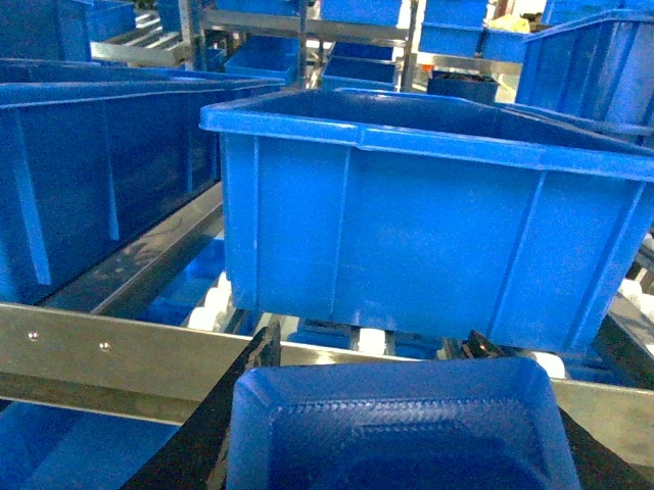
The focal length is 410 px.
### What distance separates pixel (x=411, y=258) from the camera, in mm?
around 318 mm

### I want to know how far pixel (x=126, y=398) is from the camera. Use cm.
around 32.2 cm

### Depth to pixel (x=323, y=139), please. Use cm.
around 27.4 cm

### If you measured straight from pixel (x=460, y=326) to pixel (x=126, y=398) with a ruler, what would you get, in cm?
around 27.3 cm

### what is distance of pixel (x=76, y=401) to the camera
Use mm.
around 326 mm

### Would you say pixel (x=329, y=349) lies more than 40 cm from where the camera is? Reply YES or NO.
NO

